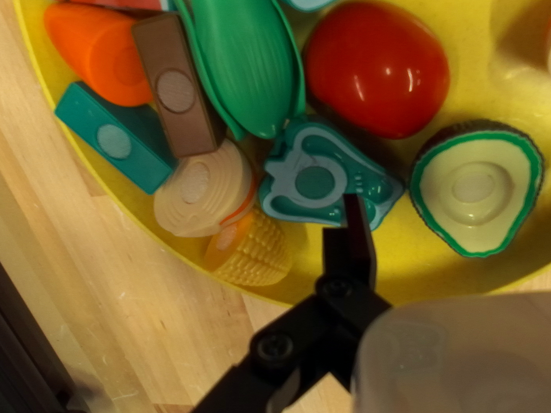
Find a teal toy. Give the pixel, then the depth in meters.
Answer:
[315, 182], 0.169 meters

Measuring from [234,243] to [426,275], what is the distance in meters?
0.096

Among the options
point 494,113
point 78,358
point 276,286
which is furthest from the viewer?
point 78,358

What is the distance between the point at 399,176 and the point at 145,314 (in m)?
0.194

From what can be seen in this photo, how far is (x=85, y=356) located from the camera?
0.316 meters

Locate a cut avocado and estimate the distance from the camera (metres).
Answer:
(474, 188), 0.155 metres

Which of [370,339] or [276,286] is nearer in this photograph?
[370,339]

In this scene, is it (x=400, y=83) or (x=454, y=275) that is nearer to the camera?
(x=400, y=83)

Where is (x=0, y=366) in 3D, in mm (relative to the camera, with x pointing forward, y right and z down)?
(260, -165, 97)

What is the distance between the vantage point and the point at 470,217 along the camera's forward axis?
0.531 ft

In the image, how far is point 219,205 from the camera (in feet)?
0.567

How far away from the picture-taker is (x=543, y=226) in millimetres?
168

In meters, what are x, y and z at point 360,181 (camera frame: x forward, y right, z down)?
(0.167, 0.035, -0.010)

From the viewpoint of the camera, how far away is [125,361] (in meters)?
0.307

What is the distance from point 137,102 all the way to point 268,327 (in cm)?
12.0

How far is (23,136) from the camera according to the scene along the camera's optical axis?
0.229 meters

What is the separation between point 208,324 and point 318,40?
0.190m

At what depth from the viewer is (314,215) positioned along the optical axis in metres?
0.176

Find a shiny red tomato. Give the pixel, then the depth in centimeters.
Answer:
(376, 69), 14.1 centimeters

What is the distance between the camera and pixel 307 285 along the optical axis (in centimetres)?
21.3
